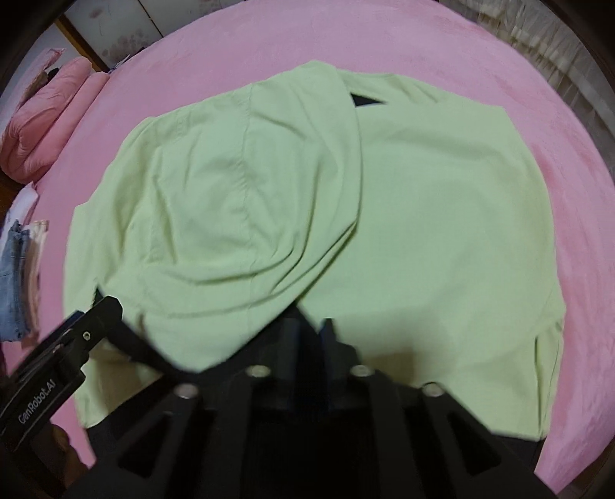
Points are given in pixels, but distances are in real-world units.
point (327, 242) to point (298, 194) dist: 4.3 cm
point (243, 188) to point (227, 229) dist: 3.7 cm
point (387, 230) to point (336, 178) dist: 5.4 cm
